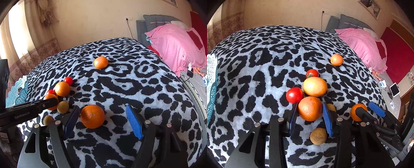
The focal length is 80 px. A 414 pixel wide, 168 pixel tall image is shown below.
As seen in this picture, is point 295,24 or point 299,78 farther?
point 295,24

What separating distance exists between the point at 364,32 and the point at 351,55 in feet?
4.772

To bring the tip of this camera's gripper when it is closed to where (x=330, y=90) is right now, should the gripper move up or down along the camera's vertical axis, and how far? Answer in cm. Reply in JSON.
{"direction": "up", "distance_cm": 2.2}

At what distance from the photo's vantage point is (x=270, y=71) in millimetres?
158

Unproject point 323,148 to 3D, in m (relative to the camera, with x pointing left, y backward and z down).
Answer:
(-0.024, -0.103, 0.110)

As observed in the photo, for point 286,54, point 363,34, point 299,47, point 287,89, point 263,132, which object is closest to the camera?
point 263,132

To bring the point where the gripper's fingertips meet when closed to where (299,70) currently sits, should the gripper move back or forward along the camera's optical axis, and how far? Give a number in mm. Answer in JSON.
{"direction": "forward", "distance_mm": 51}

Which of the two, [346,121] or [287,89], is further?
[287,89]

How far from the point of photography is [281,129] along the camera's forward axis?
6.5 cm

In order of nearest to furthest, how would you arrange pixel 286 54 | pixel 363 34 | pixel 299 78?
1. pixel 299 78
2. pixel 286 54
3. pixel 363 34

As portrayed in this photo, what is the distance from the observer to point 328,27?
4.306 ft

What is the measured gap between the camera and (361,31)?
1.048 meters

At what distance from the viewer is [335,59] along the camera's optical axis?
214 millimetres

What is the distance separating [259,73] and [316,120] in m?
0.152

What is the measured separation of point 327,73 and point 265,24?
1.543 metres

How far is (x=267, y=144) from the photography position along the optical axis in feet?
0.269

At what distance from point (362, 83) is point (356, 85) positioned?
0.038 metres

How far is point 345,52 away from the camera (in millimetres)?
301

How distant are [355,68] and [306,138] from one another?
27.6 centimetres

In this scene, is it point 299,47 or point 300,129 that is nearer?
point 300,129

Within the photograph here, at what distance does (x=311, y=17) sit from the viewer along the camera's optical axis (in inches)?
43.18

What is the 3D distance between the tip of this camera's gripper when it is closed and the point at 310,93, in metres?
0.020

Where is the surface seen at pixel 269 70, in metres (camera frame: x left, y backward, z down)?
(0.089, -0.159, -0.031)

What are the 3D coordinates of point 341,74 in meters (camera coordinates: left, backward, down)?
(-0.091, -0.217, -0.031)

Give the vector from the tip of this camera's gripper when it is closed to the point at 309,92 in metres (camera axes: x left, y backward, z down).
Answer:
(0.001, -0.005, -0.022)

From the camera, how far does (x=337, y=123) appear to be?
0.071m

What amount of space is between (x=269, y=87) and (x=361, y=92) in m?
0.238
